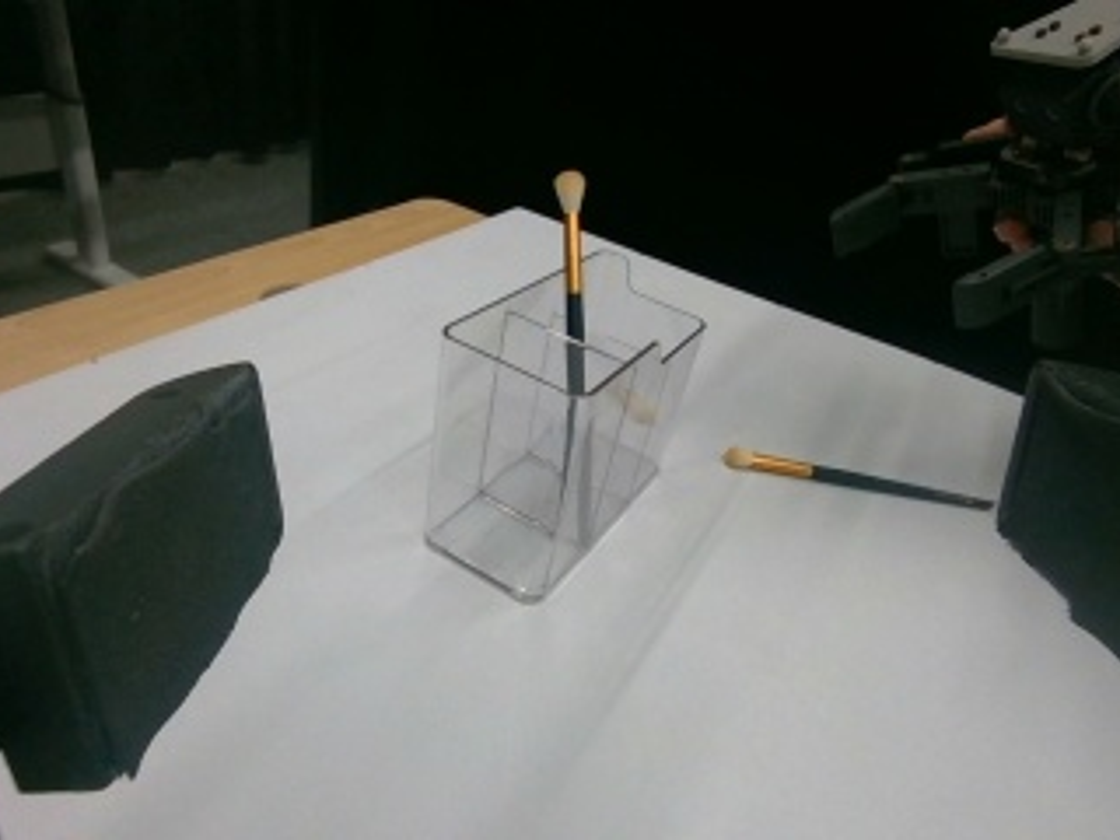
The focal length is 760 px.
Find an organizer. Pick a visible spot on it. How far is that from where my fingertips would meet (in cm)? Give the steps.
Where the fingertips would meet: pixel (652, 434), depth ≈ 11.2 cm
Organizer: pixel (554, 407), depth ≈ 26.1 cm
Forward = object depth - fingertip depth = 26.1 - 11.2 = 14.9 cm
Right of the fingertips ≈ -2.0 cm
Down from the fingertips ≈ -0.6 cm
Straight-line distance = sqrt(forward^2 + right^2 + down^2) = sqrt(14.9^2 + (-2.0)^2 + (-0.6)^2) = 15.0 cm
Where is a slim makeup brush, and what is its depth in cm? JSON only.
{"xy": [740, 460], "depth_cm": 41.7}
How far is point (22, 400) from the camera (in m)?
0.351
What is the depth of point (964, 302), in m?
0.318
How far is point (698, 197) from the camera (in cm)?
101.9
